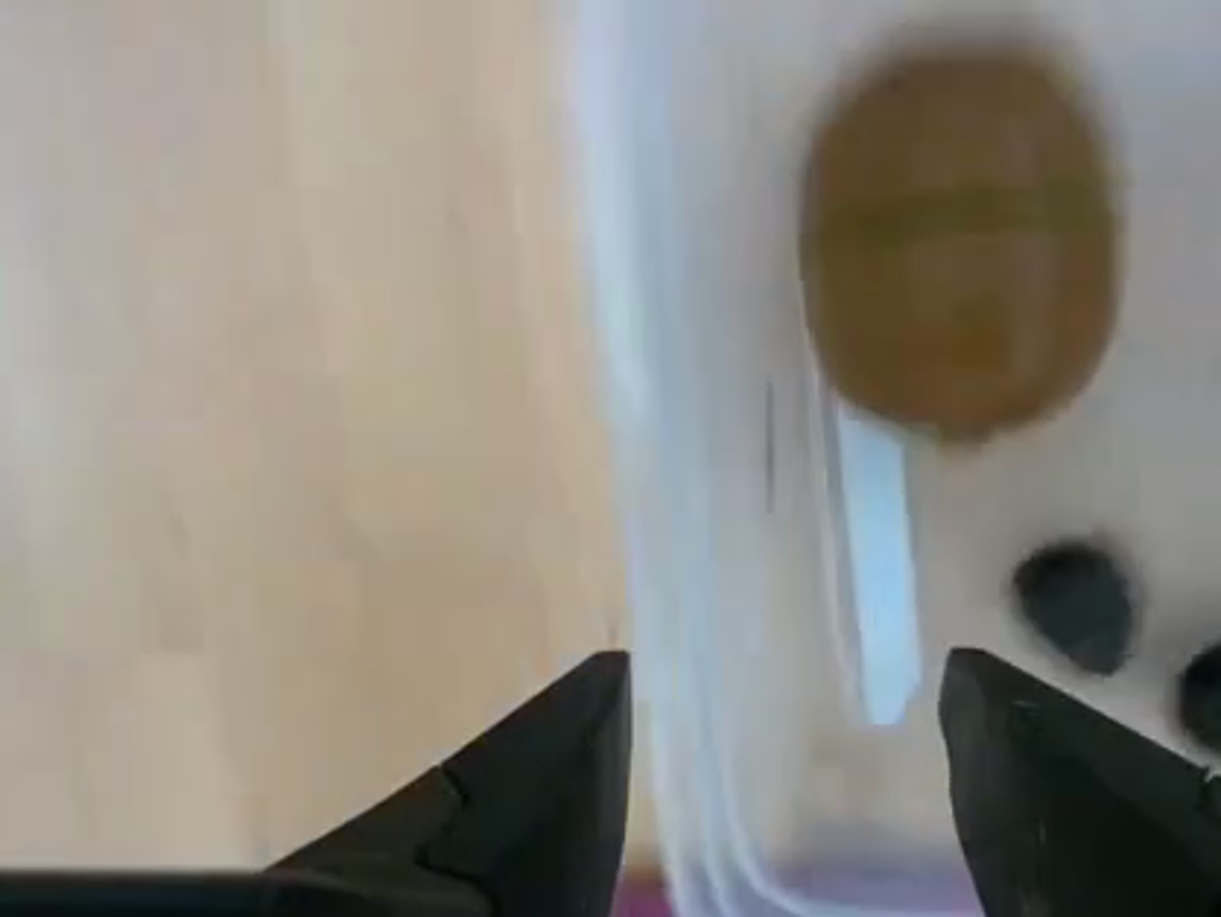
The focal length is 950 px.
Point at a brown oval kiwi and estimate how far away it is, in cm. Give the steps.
Pixel: (956, 238)
Edges: (801, 243), (1117, 243)
Apparent span = 1117 - 801 = 316 px
True span ≈ 5.0 cm
Distance from the camera = focal length · true span / apparent span = 950 · 5.0 / 316 = 15.0 cm
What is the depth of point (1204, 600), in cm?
18.7
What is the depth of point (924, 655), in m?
0.200
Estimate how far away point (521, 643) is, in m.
0.216
